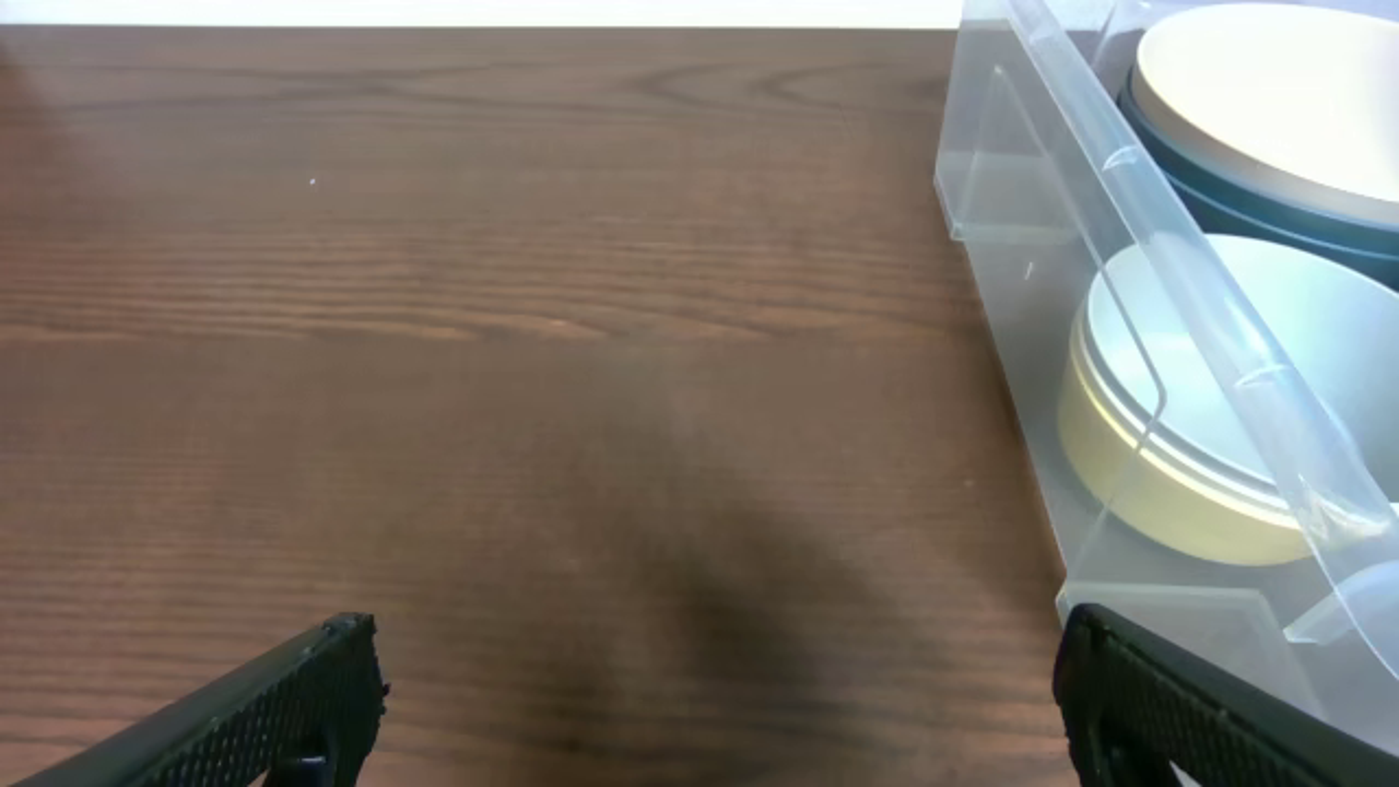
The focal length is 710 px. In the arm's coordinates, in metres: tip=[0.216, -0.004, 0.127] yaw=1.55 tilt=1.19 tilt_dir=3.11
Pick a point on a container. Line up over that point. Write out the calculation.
Container: pixel (1056, 195)
Going straight down, the gripper lands: below the image
Offset right in the image ≈ 0.125 m
Offset up in the image ≈ 0.179 m
Image right, in the arm's axes = (cos(yaw), sin(yaw)) = (cos(1.55), sin(1.55)) = (0.021, 1.000)
Image up, in the arm's axes = (-sin(yaw), cos(yaw)) = (-1.000, 0.021)
Move = offset right × image right + offset up × image up = 0.125 × (0.021, 1.000) + 0.179 × (-1.000, 0.021) = (-0.176, 0.129) m
New position = tip + move = (0.216, -0.004) + (-0.176, 0.129) = (0.040, 0.125) m
Length of the move = √((-0.176)² + 0.129²) = 0.218 m
Lined up already (within 0.02 m)? 0.218 ≥ 0.02, so no
